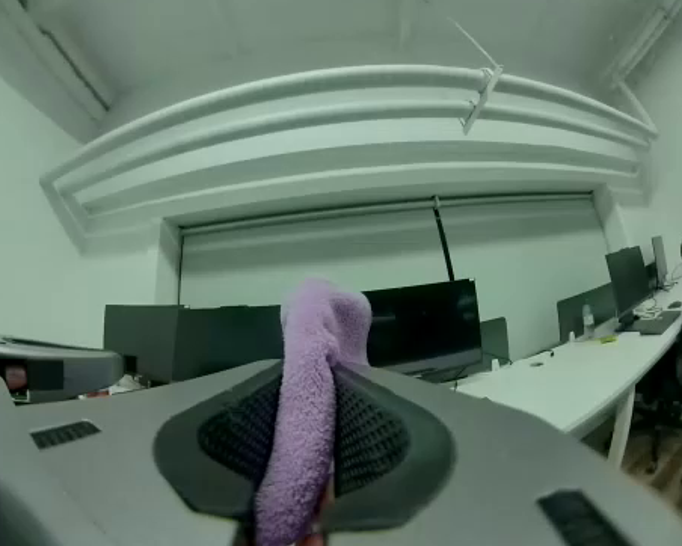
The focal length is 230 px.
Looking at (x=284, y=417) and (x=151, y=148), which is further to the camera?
(x=151, y=148)

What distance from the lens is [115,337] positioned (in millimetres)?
872

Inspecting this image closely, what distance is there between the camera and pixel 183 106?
0.740 m

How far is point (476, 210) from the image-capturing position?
1.520 meters

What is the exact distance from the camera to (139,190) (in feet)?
3.918

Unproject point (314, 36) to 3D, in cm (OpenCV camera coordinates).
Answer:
(-16.3, -208.4, 141.4)

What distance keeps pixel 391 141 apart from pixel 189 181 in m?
1.325

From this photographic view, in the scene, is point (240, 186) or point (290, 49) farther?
point (290, 49)

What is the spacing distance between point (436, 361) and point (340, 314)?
3.202 ft

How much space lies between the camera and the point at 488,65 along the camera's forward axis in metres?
1.537

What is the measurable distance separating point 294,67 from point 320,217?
4.636 ft

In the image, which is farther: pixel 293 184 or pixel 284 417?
pixel 293 184

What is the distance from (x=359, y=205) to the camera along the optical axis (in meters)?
1.461

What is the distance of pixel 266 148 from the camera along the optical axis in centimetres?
119.6

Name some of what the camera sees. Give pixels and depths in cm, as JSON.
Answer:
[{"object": "cloth", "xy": [305, 409], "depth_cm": 9.6}]

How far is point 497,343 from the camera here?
1.077 m

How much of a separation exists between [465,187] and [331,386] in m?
1.652

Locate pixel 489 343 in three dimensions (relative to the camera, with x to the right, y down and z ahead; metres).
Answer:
(0.756, 0.364, 1.073)
